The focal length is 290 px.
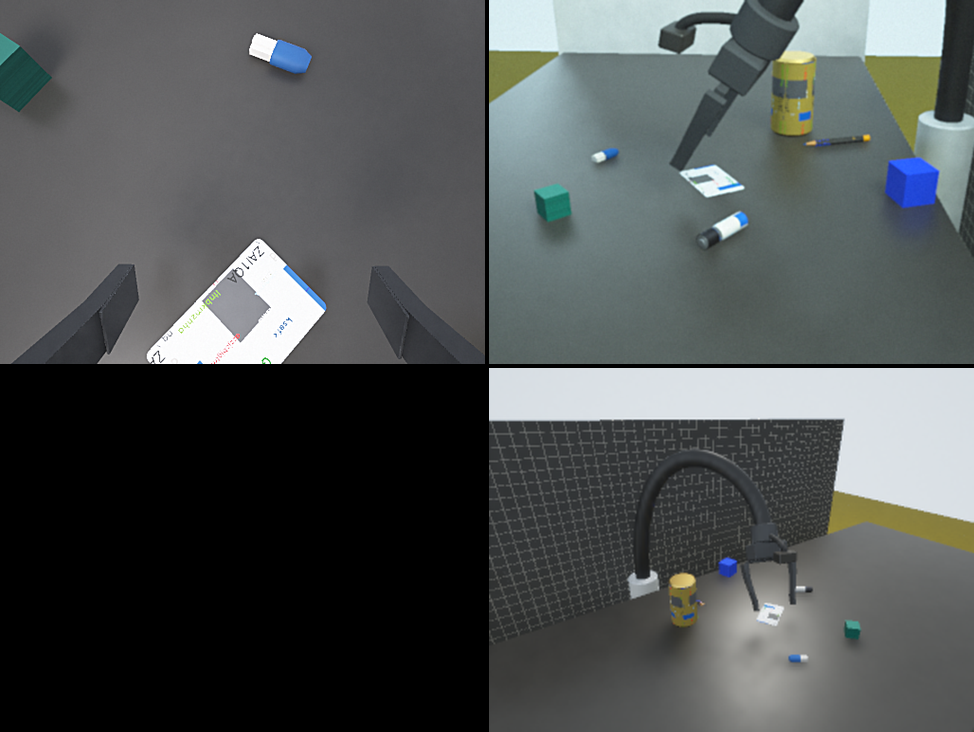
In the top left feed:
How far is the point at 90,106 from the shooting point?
0.186 m

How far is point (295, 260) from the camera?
168mm

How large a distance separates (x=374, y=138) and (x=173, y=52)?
144 mm

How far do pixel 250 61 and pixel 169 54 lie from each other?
0.178 feet

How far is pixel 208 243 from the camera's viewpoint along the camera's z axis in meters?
0.169

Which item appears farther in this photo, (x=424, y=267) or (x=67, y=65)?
(x=67, y=65)

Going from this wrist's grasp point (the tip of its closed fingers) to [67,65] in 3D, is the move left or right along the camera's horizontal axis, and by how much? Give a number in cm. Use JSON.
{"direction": "left", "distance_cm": 11.8}

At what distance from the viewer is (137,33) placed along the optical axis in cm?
19.9

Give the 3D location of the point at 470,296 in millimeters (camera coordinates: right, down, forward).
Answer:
(130, 65, 167)

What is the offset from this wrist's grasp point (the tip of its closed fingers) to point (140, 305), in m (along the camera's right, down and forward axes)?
(-0.059, 0.024, 0.033)

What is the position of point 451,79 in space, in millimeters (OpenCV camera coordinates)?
(143, -70, 201)

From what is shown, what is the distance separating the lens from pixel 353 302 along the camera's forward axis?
164 millimetres

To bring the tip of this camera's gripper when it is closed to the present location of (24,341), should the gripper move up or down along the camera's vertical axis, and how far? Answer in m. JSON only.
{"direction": "down", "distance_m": 0.040}

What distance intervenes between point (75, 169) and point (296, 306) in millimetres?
151

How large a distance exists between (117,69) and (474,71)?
9.56 inches

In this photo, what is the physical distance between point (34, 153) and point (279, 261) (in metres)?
0.160

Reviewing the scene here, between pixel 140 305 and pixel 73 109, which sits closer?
pixel 140 305

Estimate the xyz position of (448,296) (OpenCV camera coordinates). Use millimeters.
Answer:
(117, 65, 167)

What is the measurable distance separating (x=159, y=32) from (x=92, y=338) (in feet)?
0.610

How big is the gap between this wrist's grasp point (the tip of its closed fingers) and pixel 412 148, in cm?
13.8

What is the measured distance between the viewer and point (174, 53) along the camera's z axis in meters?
0.197

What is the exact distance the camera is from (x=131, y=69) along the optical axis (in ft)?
0.633

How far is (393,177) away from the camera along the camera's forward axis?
7.18 inches

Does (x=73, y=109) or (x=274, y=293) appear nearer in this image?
(x=274, y=293)

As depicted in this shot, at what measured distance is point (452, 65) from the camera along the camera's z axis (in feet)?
0.668
